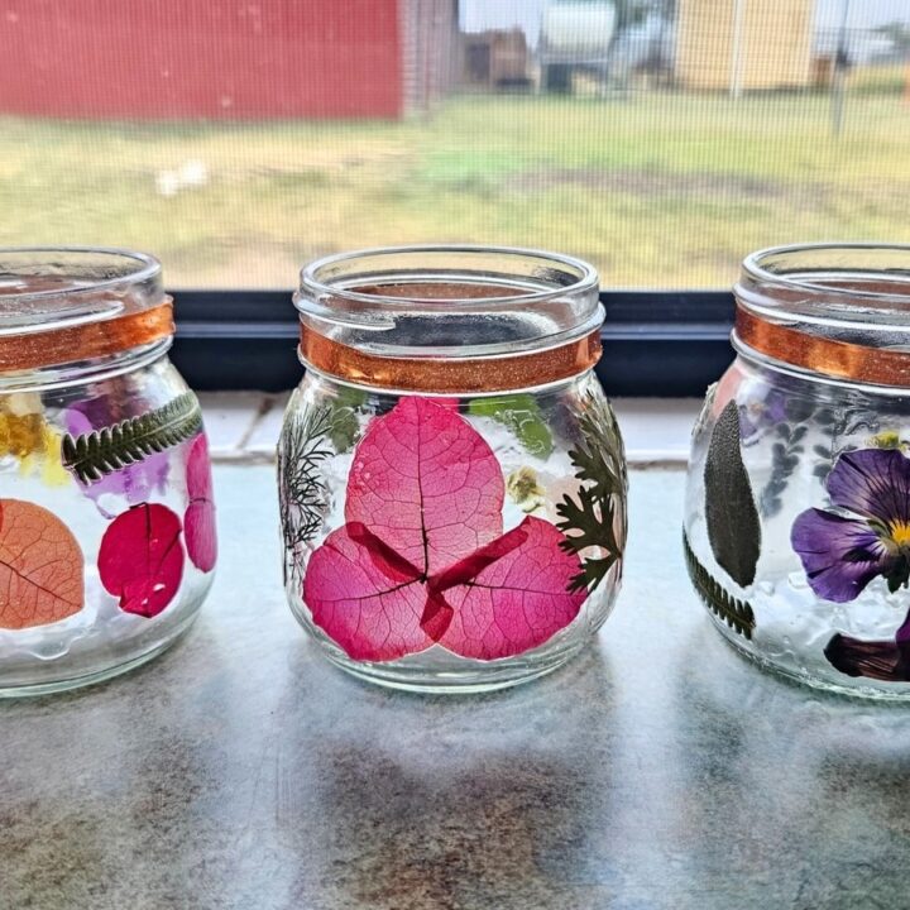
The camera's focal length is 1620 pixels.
The clear glass jar at (449, 467) measures 7.5 cm across.
A ruler laid along the jar lip at (441, 249) would read about 6.7 cm.
At its longest, the jar rim at (450, 317) measures roughly 6.6 cm.
Lengthwise, the copper band on jar at (449, 367) comes in at around 6.2 cm.
